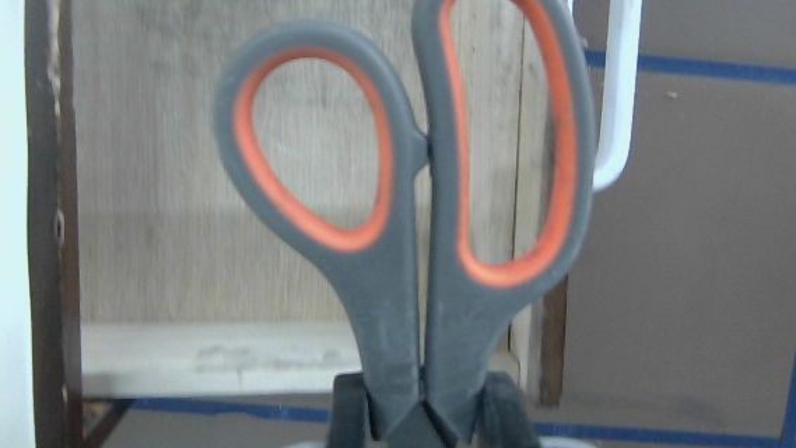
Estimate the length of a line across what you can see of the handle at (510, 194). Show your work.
Physical span ≈ 3.5 cm
Opposite edges: (433, 197), (591, 191)
Span in the image = √((591 - 433)² + (197 - 191)²) = 158 px
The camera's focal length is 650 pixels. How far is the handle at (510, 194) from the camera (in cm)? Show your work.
Depth = focal length · physical span / span in the image = 650 · 3.5 / 158 = 14.4 cm
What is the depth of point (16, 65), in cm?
18.4
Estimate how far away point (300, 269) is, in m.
0.287
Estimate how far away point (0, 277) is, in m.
0.185
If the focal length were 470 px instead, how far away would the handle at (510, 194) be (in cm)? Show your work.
Depth = focal length · physical span / span in the image = 470 · 3.5 / 158 = 10.4 cm
